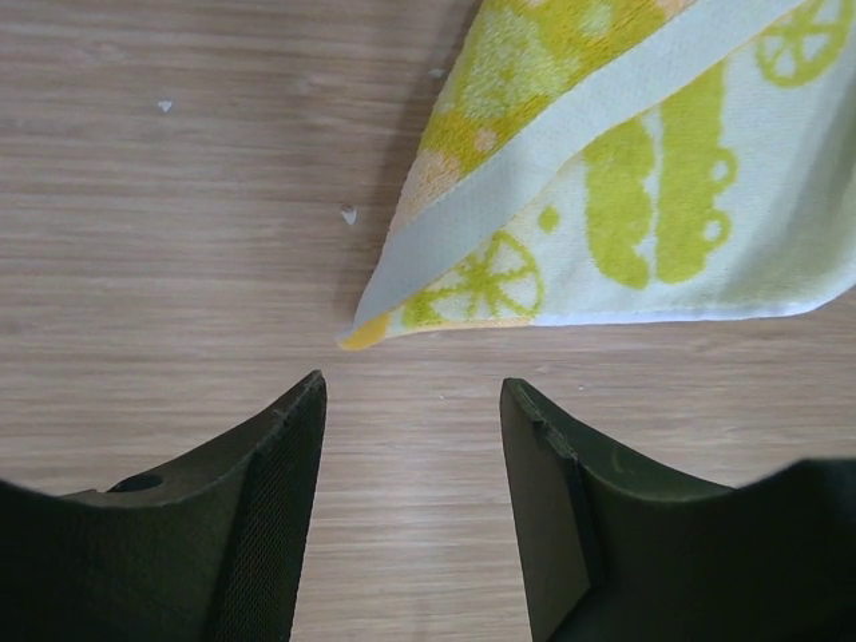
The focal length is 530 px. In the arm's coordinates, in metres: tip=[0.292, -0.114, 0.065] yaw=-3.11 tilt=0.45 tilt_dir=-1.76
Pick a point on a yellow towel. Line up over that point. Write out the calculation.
Yellow towel: at (634, 161)
Where the gripper would land: (404, 318)
Gap right in the image ~ 0.077 m
Gap up in the image ~ 0.056 m
Image right, in the arm's axes = (cos(yaw), sin(yaw)) = (cos(-3.11), sin(-3.11)) = (-1.000, -0.032)
Image up, in the arm's axes = (-sin(yaw), cos(yaw)) = (0.032, -1.000)
Move = gap right * image right + gap up * image up = 0.077 * (-1.000, -0.032) + 0.056 * (0.032, -1.000) = (-0.075, -0.058) m
Target = tip + move = (0.292, -0.114) + (-0.075, -0.058) = (0.217, -0.172) m
Distance to move = sqrt((-0.075)**2 + (-0.058)**2) = 0.095 m
Lined up already (within 0.02 m)? 0.095 >= 0.02, so no
